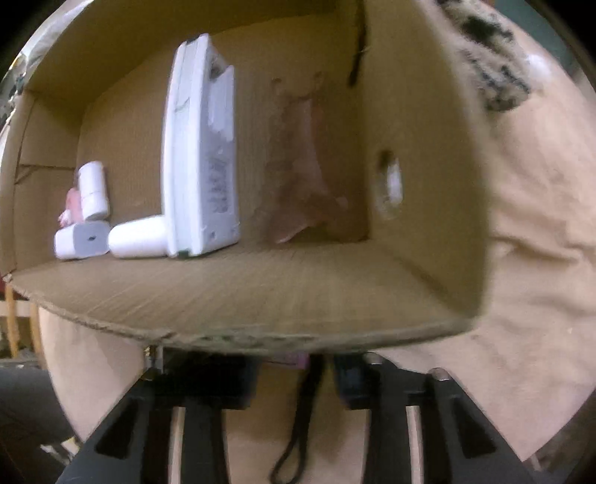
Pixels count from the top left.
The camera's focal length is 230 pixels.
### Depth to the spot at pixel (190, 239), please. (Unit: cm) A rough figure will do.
9 centimetres from the camera.

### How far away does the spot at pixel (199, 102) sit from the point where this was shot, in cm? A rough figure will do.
Looks like 8 centimetres.

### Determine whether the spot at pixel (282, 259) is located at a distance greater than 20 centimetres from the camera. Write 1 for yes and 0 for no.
0

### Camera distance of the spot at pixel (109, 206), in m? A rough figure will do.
It's roughly 0.14 metres from the lens.

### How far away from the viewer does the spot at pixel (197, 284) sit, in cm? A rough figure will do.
Its depth is about 6 centimetres.

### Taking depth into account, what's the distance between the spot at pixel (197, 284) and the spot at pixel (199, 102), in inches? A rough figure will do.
Roughly 3 inches in a straight line.

